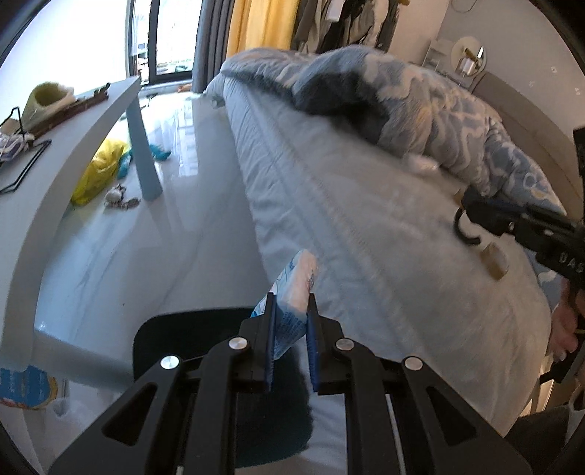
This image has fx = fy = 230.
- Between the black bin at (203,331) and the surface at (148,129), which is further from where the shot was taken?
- The surface at (148,129) is the farther one.
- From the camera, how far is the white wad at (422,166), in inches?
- Roughly 11.3 inches from the viewpoint.
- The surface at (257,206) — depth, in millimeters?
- The surface at (257,206) sits about 433 millimeters away.
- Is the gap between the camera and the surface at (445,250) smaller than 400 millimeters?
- yes
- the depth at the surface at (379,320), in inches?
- 6.9 inches, roughly.
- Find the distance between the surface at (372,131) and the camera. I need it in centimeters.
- Roughly 30.5 centimeters from the viewpoint.
